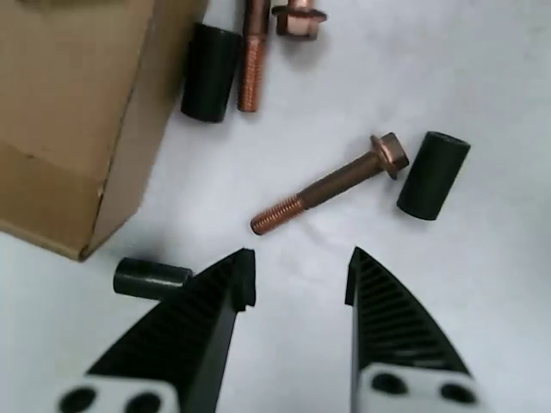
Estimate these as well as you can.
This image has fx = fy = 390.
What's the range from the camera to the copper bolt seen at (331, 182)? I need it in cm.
~17.7 cm
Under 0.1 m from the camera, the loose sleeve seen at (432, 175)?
nope
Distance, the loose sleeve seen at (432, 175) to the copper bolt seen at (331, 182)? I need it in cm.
~4.3 cm
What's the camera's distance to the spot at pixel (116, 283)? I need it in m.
~0.188 m
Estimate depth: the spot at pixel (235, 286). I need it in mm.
~117 mm
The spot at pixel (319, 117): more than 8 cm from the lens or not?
yep
